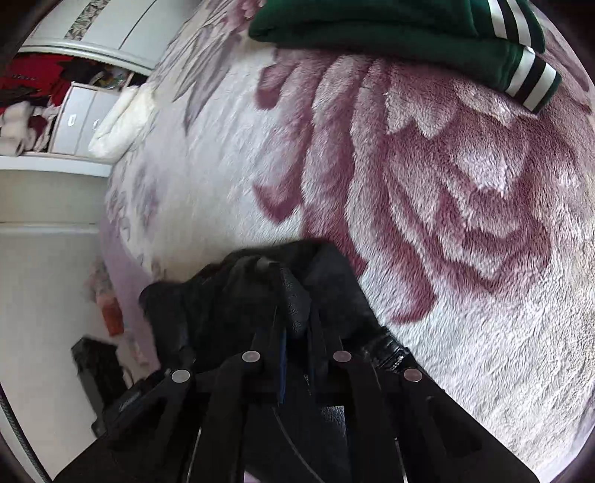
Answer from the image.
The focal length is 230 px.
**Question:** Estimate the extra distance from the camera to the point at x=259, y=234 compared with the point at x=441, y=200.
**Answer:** 0.102 m

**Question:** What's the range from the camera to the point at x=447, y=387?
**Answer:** 0.127 m

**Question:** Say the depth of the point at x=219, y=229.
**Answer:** 0.273 m

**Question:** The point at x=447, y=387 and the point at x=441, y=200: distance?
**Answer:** 0.144 m

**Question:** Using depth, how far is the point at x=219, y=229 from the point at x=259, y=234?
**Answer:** 0.067 m

